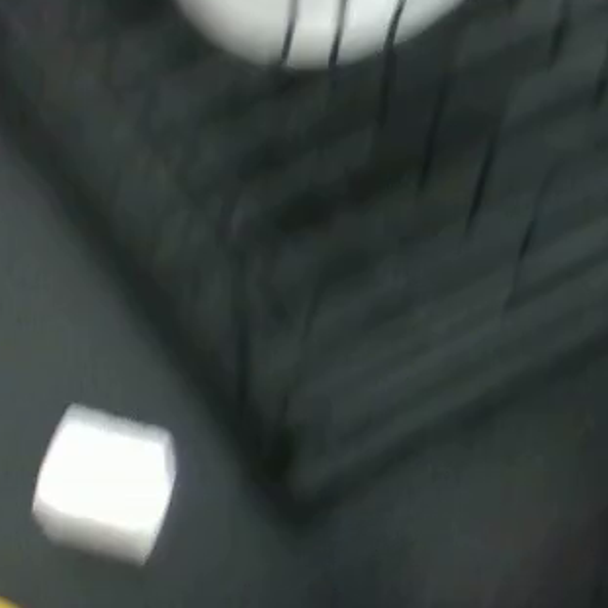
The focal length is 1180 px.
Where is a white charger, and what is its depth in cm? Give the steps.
Pixel: (110, 470)
Edge pixels: (86, 550), (123, 419)
Apparent span = sqrt((123 - 86)**2 + (550 - 419)**2) = 136 px
Physical span ~ 5.1 cm
Depth = focal length * physical span / apparent span = 1180 * 5.1 / 136 = 44.2 cm
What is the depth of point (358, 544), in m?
0.419
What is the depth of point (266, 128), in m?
0.486
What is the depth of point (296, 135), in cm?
48.7
